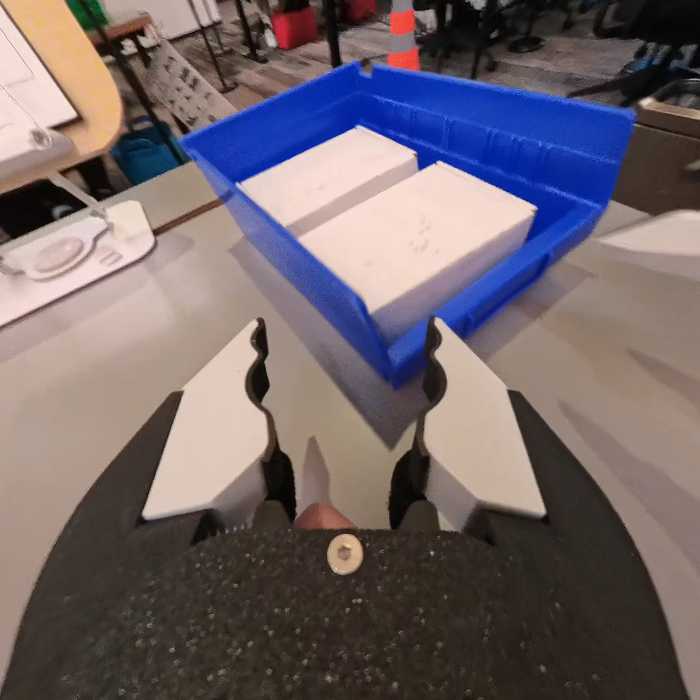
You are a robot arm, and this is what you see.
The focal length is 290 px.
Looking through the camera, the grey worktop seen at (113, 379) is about 263 millimeters away.
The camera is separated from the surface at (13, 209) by 1366 millimeters.
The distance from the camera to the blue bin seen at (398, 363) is 166 millimeters.
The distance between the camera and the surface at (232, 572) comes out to 47 millimeters.
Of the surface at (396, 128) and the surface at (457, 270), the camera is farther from the surface at (396, 128).
